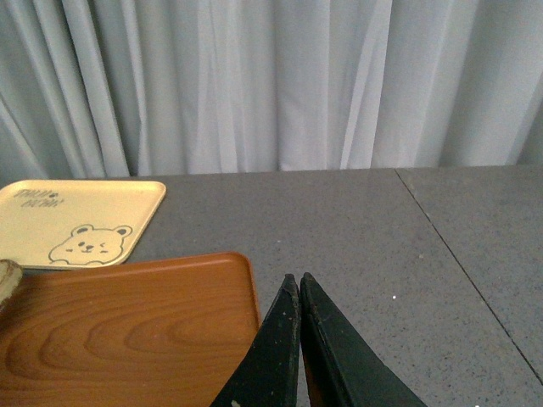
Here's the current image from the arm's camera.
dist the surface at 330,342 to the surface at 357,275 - 15.2 inches
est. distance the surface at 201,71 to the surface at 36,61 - 10.4 inches
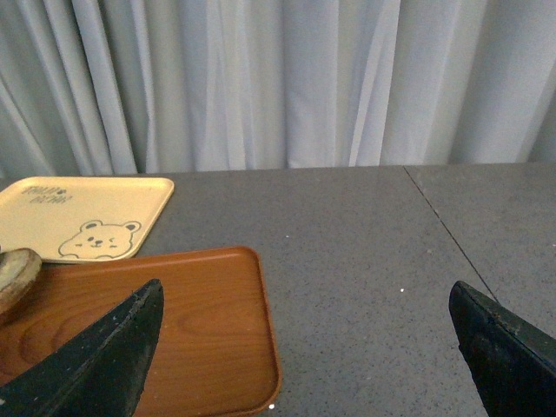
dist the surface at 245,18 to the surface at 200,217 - 12.6 inches
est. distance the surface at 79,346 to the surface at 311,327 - 12.9 inches
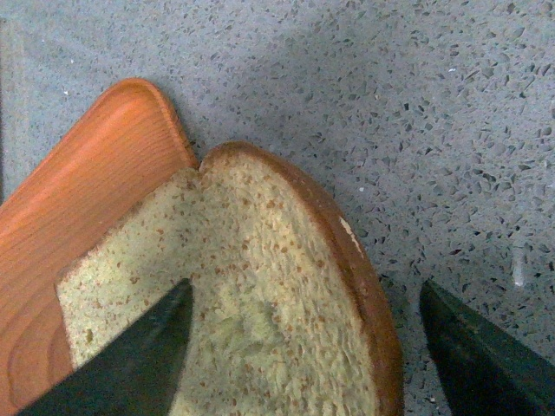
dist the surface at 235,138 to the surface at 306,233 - 3.0 inches
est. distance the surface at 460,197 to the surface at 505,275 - 1.0 inches
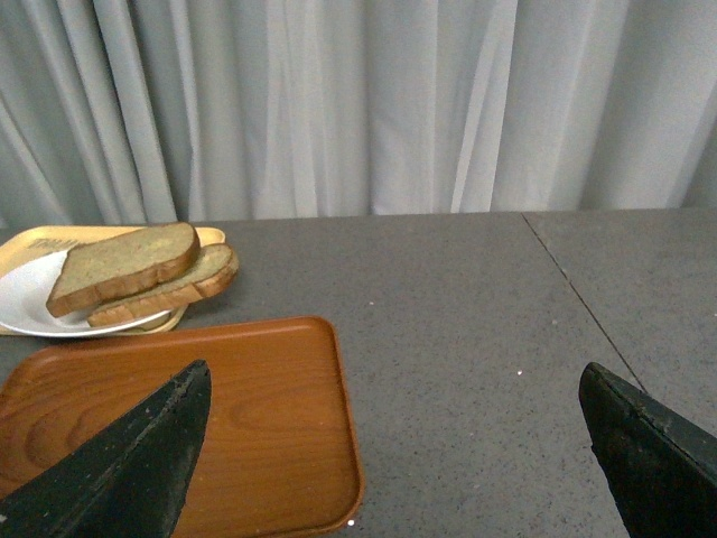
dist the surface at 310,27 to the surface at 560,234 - 17.2 inches
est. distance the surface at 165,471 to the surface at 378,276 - 19.0 inches
